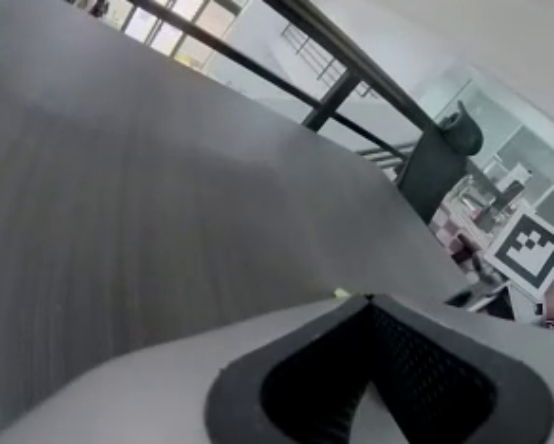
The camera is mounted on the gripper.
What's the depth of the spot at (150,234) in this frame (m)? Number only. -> 0.284
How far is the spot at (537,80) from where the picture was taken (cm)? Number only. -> 215.1
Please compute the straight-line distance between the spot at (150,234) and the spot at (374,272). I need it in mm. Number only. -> 347
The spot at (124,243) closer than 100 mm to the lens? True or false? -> false
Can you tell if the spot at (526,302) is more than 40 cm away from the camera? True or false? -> false
